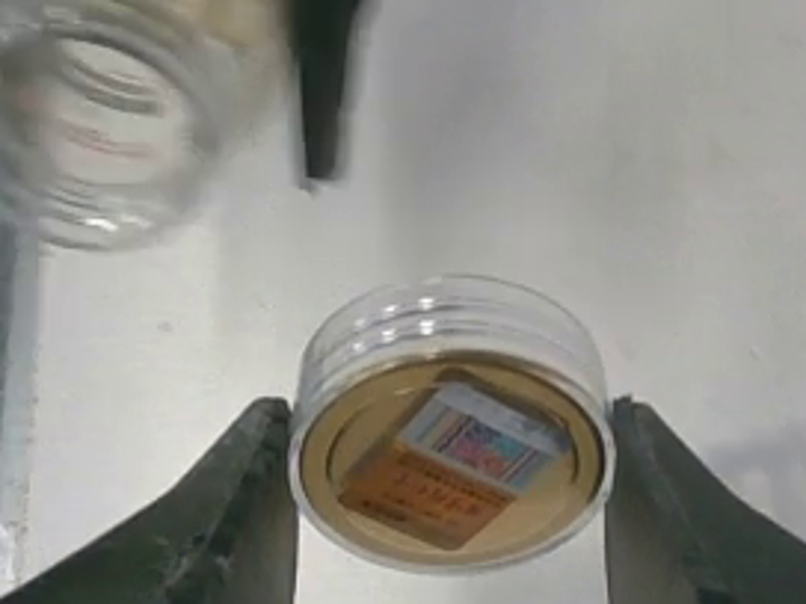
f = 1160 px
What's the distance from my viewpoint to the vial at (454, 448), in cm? 13.7
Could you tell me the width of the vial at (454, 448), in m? 0.036
